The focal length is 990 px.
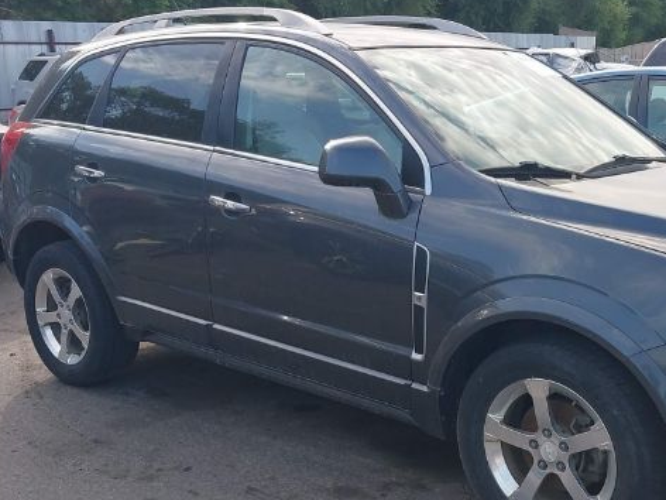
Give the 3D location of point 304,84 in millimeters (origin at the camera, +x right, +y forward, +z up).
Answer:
(-118, 4232, 699)

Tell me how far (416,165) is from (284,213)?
2.13ft

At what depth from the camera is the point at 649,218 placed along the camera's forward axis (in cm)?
327

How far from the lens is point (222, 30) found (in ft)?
15.4

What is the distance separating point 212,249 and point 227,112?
2.03 feet

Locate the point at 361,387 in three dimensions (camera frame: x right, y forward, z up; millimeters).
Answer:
(117, 3946, -553)

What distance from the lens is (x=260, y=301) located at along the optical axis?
167 inches

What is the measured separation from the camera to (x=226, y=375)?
5.57m

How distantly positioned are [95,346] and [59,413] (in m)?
0.38

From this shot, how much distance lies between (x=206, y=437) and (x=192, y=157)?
130cm

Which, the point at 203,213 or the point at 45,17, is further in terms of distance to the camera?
the point at 45,17

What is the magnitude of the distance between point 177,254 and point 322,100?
1035 millimetres

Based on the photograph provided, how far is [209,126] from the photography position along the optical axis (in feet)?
15.0

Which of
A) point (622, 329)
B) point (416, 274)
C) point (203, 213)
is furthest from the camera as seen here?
point (203, 213)

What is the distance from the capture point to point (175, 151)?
465cm

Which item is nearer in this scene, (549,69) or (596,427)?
(596,427)

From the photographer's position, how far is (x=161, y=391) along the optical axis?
5318mm

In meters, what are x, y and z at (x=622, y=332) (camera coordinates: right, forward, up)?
(0.92, 3.06, -0.26)

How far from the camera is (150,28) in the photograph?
529cm

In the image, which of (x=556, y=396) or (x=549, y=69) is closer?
(x=556, y=396)

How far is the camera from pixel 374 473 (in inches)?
164

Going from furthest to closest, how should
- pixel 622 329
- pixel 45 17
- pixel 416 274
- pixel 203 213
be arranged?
1. pixel 45 17
2. pixel 203 213
3. pixel 416 274
4. pixel 622 329

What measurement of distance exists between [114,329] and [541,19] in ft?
164
